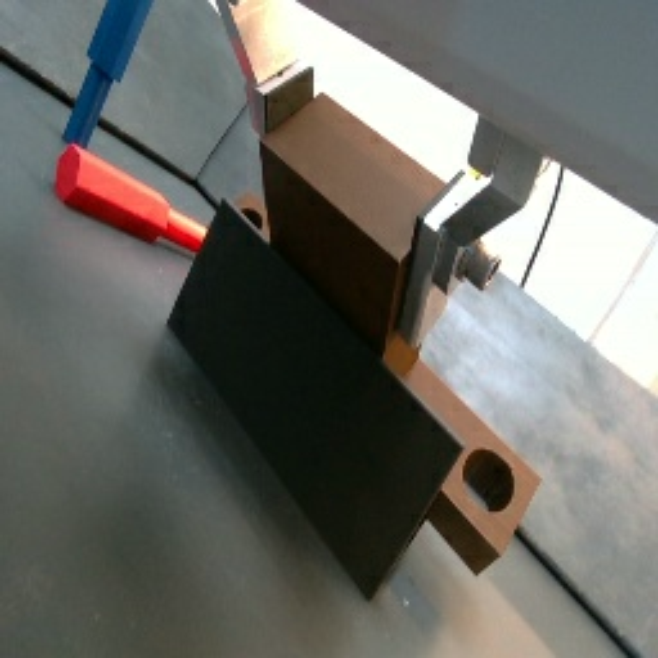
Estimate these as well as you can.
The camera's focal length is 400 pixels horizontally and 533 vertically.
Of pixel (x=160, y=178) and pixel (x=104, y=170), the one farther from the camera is pixel (x=160, y=178).
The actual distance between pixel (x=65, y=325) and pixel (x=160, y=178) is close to 30.9 centimeters.
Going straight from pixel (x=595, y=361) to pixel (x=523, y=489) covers 32.1 centimeters.
